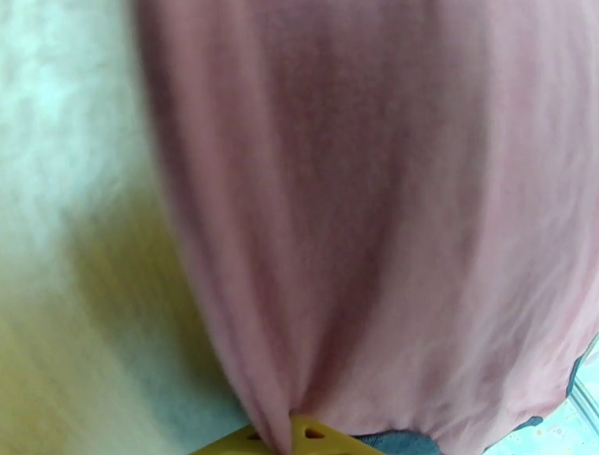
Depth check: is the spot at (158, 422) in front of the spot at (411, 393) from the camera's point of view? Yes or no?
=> Yes
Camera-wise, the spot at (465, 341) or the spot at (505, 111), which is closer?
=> The spot at (505, 111)
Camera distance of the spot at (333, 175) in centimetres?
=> 6.3 cm
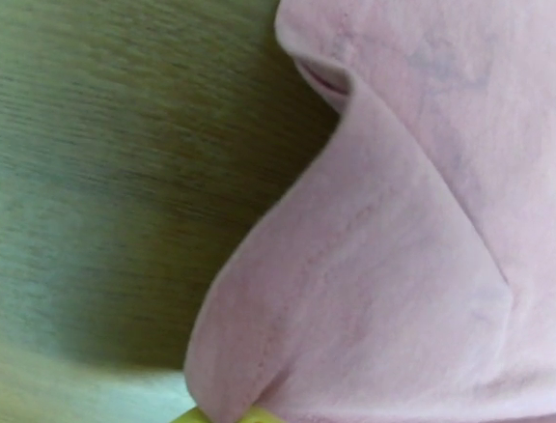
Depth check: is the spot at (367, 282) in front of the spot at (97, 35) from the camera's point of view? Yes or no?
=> No
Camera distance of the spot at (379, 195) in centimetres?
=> 9.7 cm
